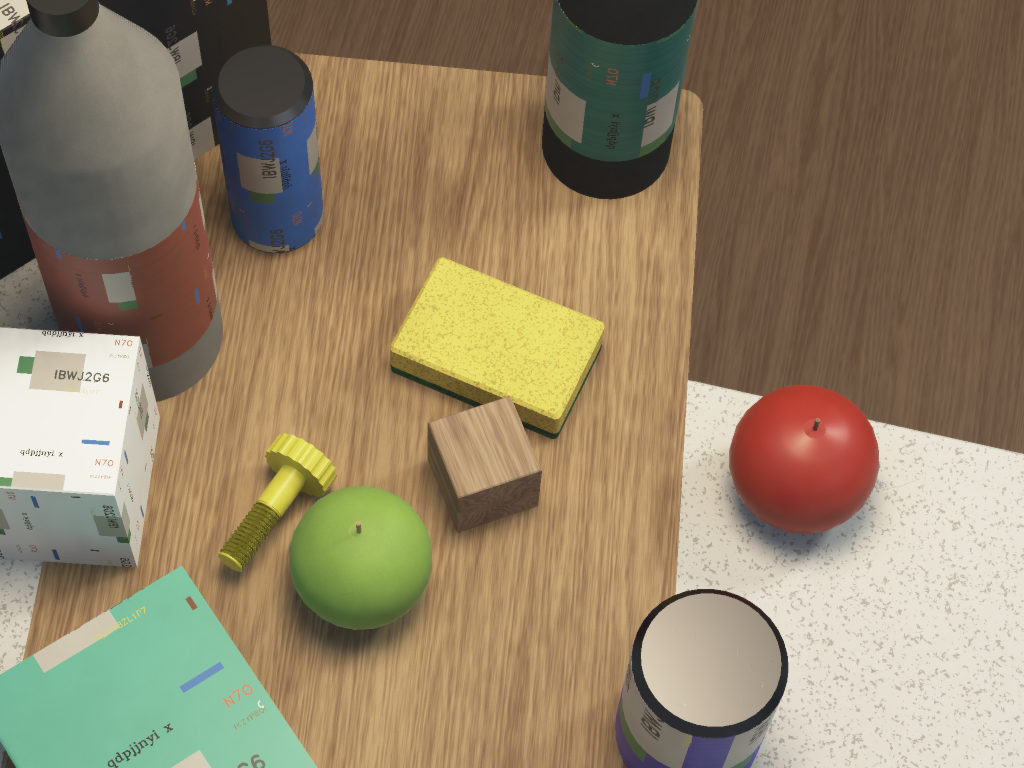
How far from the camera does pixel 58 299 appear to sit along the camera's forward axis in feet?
3.614

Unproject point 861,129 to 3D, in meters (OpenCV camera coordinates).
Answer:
(0.343, -0.250, 2.110)

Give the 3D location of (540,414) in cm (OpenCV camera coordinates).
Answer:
(1.5, 1.6, 115.9)

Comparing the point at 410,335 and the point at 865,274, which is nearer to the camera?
the point at 410,335

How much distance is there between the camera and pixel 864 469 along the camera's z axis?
1.112 meters

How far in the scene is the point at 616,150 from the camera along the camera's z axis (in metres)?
1.206

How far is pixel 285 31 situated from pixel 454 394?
1.039 meters

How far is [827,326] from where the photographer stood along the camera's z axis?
2007 mm

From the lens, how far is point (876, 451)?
1124 mm

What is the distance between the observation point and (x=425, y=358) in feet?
3.833

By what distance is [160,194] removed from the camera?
1.017 metres

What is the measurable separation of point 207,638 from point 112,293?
182 millimetres

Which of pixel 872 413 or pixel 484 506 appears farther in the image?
pixel 872 413

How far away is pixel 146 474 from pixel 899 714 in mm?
415

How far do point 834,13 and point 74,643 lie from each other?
131.4cm

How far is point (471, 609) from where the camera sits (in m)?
1.132

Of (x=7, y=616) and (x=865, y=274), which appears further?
(x=865, y=274)

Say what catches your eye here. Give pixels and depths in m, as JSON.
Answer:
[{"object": "bolt", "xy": [279, 495], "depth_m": 1.129}, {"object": "bottle", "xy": [111, 186], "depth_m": 0.989}]
